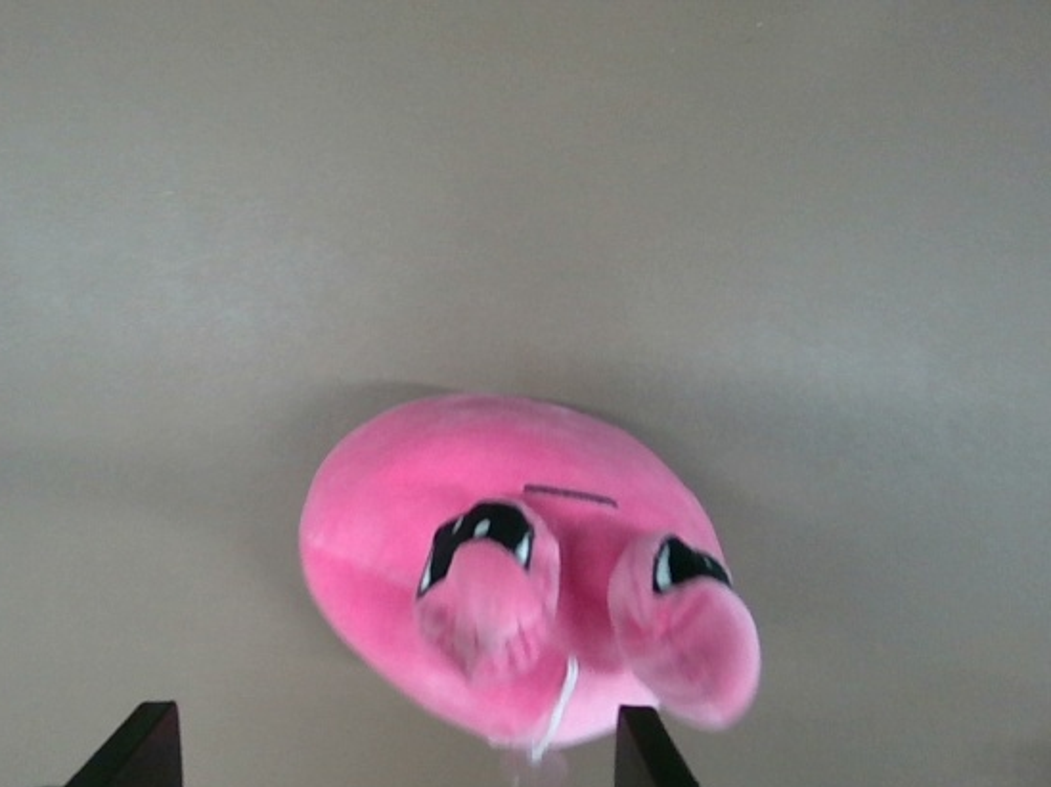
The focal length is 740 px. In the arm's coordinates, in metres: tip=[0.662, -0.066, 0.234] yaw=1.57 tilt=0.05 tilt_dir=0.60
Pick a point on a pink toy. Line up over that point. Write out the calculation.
Pink toy: pixel (508, 556)
Spot straight below the gripper: (407, 596)
Offset right in the picture ≈ 0.032 m
Offset up in the picture ≈ 0.029 m
Picture right, in the arm's axes = (cos(yaw), sin(yaw)) = (cos(1.57), sin(1.57)) = (0.001, 1.000)
Picture up, in the arm's axes = (-sin(yaw), cos(yaw)) = (-1.000, 0.001)
Move = offset right × picture right + offset up × picture up = 0.032 × (0.001, 1.000) + 0.029 × (-1.000, 0.001) = (-0.029, 0.032) m
Goal = tip + move = (0.662, -0.066) + (-0.029, 0.032) = (0.633, -0.034) m
Length of the move = √((-0.029)² + 0.032²) = 0.043 m
Already lined up (within 0.02 m)? 0.043 ≥ 0.02, so no
